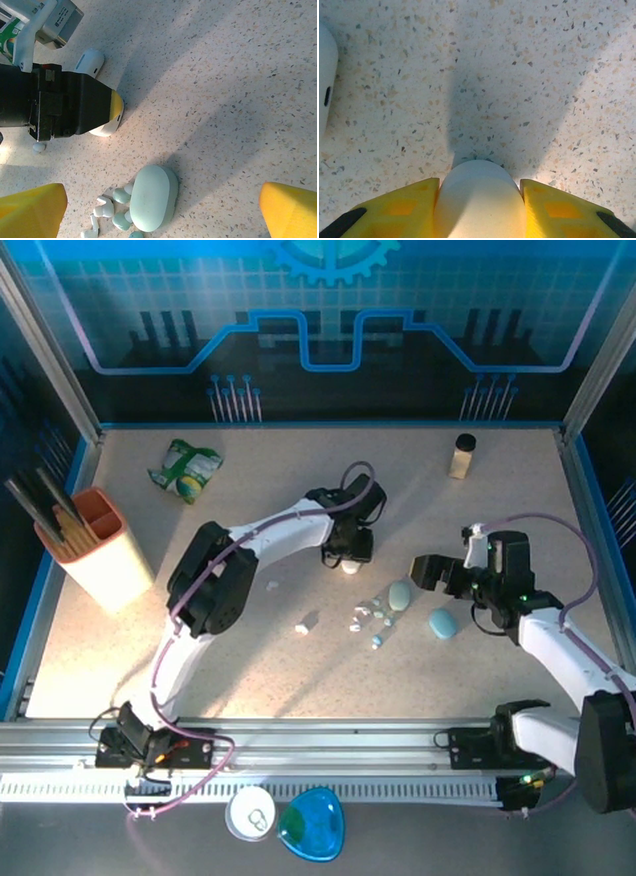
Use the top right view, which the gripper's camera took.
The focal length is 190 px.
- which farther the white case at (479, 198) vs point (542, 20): point (542, 20)
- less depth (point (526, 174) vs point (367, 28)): point (367, 28)
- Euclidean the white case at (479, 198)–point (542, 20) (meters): 0.089
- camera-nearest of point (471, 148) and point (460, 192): point (460, 192)
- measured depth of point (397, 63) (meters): 0.091
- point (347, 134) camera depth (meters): 0.092
